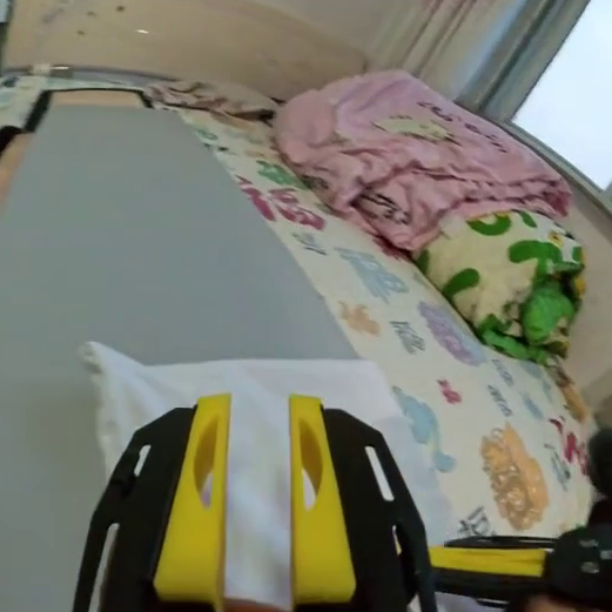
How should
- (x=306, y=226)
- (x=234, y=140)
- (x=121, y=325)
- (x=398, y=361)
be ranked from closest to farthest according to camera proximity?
(x=121, y=325) < (x=398, y=361) < (x=306, y=226) < (x=234, y=140)

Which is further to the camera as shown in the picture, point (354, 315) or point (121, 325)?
point (354, 315)

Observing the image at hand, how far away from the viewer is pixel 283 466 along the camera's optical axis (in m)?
0.32

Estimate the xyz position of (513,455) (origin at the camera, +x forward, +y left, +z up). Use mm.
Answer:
(644, -507, -315)

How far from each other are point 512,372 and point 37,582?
1.23m

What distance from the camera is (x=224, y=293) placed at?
1.783 feet

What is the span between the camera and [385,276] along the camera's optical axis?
0.93 meters

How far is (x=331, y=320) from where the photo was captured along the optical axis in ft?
2.04

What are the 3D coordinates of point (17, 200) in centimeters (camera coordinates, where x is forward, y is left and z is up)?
(51.0, 57.2, 26.3)

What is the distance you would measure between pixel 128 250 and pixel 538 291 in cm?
129.5

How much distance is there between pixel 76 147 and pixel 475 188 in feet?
4.17

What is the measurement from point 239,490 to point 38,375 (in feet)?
0.89

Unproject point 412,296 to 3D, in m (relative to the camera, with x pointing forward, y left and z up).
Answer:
(0.928, -0.302, 0.035)

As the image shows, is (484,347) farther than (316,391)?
Yes

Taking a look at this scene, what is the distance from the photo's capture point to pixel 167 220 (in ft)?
2.12

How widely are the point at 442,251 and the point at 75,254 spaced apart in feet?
3.40

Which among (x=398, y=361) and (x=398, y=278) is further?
(x=398, y=278)

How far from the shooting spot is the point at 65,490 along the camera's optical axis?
0.22 metres

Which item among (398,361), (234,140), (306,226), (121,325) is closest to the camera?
(121,325)

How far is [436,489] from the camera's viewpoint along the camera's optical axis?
0.42m

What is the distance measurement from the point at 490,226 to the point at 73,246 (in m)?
1.17

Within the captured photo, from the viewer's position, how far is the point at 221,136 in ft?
4.35

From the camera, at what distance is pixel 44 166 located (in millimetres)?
644
